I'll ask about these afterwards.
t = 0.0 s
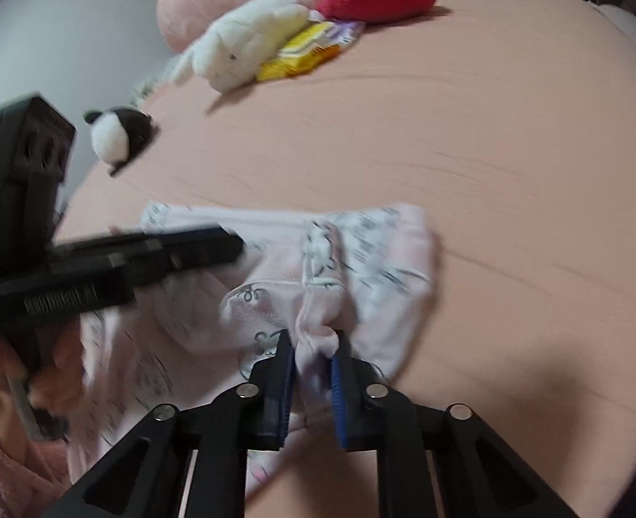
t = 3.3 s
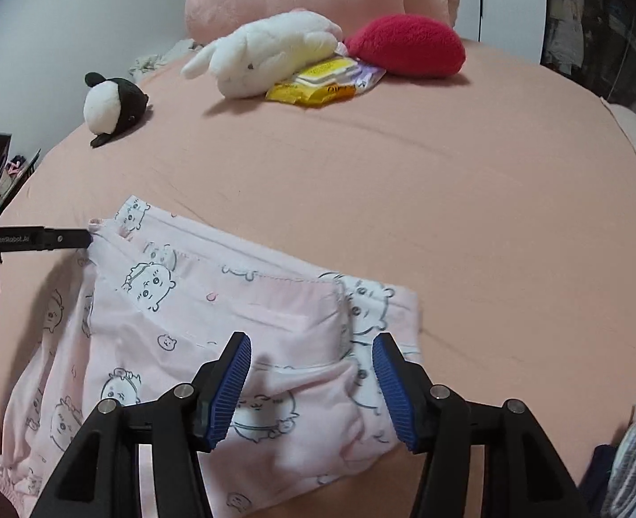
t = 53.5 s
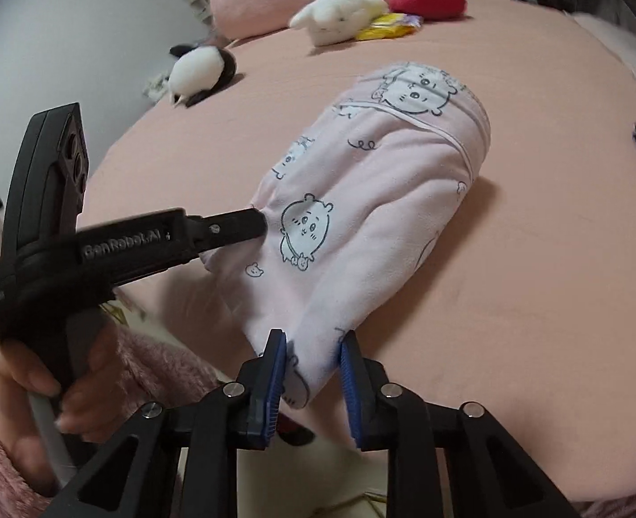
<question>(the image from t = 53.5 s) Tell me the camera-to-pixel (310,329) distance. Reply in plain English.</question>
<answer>In camera coordinates, pixel (310,329) has a depth of 10.7cm.</answer>
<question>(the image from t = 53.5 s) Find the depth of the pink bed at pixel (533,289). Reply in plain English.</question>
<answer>Measured from the camera, the pink bed at pixel (533,289) is 12.6cm away.</answer>
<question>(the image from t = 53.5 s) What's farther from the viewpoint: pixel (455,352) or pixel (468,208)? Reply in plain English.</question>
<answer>Between pixel (455,352) and pixel (468,208), the one lying at greater depth is pixel (468,208).</answer>
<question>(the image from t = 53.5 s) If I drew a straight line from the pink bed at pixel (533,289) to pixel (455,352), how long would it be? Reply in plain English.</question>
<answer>Taking depth into account, the pink bed at pixel (533,289) and pixel (455,352) are 6.3cm apart.</answer>
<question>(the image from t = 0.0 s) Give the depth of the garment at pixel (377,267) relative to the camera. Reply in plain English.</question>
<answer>In camera coordinates, the garment at pixel (377,267) has a depth of 11.9cm.</answer>
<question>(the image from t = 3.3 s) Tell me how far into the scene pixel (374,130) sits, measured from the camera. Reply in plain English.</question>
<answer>Pixel (374,130) has a depth from the camera of 26.4cm.</answer>
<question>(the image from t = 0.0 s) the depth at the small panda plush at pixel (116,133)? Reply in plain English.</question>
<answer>In camera coordinates, the small panda plush at pixel (116,133) has a depth of 38.9cm.</answer>
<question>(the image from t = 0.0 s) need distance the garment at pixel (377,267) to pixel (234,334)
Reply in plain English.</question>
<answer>The segment joining the garment at pixel (377,267) and pixel (234,334) has a length of 7.6cm.</answer>
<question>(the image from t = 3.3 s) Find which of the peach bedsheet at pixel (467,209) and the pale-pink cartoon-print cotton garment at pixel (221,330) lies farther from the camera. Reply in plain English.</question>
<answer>From the camera's viewpoint, the farther of the peach bedsheet at pixel (467,209) and the pale-pink cartoon-print cotton garment at pixel (221,330) is the peach bedsheet.</answer>
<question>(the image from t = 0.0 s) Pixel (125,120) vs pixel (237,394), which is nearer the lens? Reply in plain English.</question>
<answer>When pixel (125,120) and pixel (237,394) are compared by distance to the camera, the closer is pixel (237,394).</answer>
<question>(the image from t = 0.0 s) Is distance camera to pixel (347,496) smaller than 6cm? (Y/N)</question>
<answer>N.</answer>
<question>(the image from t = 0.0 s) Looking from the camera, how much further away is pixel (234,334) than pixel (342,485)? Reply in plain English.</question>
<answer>The range offset of pixel (234,334) beyond pixel (342,485) is 3.9cm.</answer>
